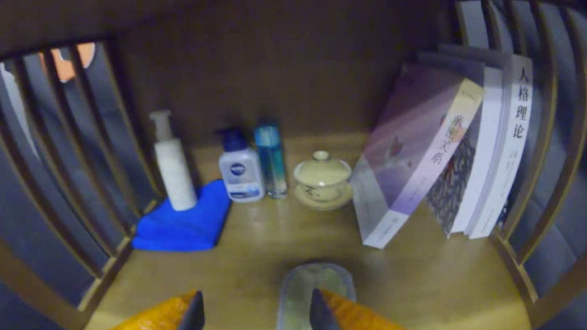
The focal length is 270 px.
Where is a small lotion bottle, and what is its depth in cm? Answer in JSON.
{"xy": [241, 173], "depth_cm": 39.1}
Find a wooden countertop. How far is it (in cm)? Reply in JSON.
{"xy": [429, 276], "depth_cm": 24.0}
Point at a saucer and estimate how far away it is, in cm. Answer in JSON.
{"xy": [324, 204], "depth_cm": 37.0}
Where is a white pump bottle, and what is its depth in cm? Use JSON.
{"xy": [173, 169], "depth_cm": 39.1}
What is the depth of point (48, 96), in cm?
21.9
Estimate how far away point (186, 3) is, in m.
0.261
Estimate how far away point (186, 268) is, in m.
0.318
